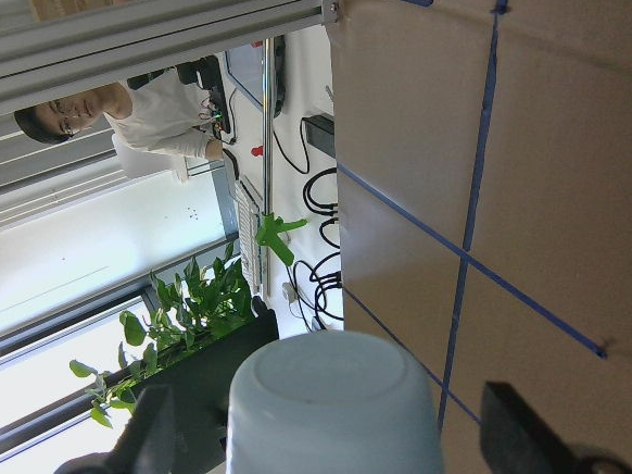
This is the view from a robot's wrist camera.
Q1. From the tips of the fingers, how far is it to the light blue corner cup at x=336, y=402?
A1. From the fingertips, the distance to the light blue corner cup at x=336, y=402 comes to 3 cm.

